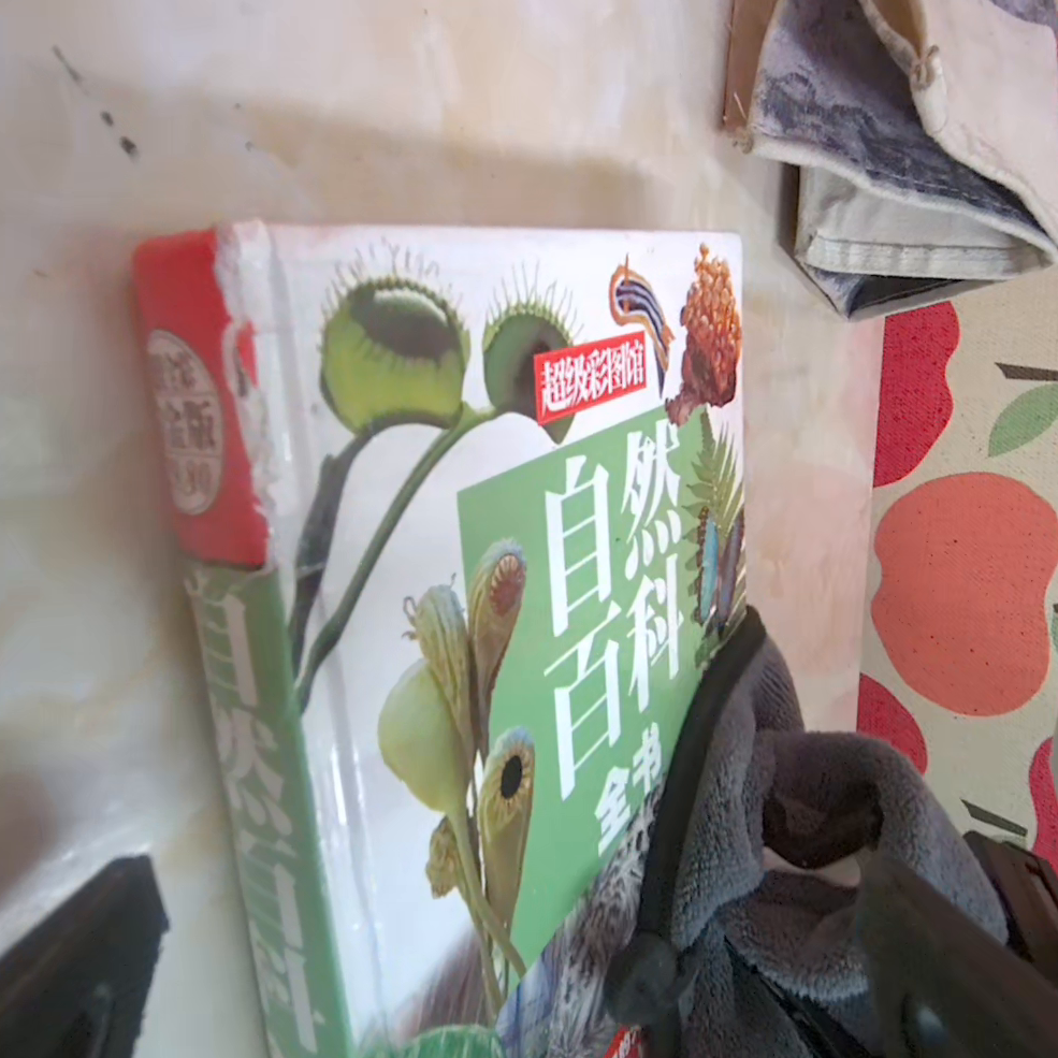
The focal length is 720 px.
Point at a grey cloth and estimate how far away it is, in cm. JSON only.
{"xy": [817, 796], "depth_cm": 20.8}
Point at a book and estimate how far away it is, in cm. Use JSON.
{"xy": [452, 411], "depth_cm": 12.0}
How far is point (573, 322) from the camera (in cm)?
14.7
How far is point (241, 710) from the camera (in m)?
0.11
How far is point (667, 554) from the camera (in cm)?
19.2
